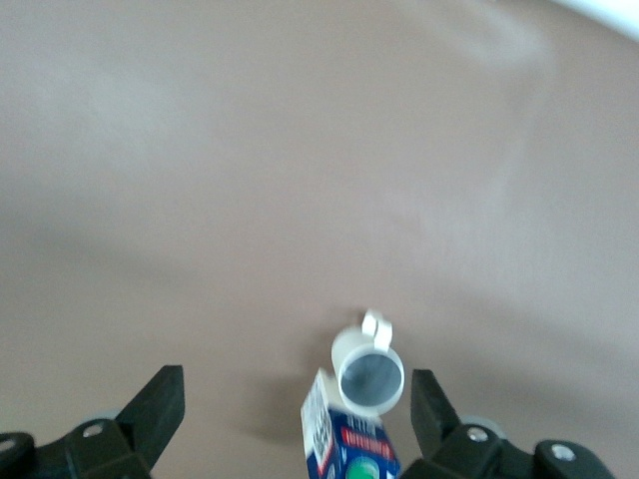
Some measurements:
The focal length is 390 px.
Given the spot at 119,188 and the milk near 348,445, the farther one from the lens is the spot at 119,188.
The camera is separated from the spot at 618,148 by 579 mm.
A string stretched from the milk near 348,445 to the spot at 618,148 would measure 577 mm.
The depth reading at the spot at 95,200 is 514 mm.
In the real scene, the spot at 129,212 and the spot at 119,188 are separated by 34 mm, point to point.
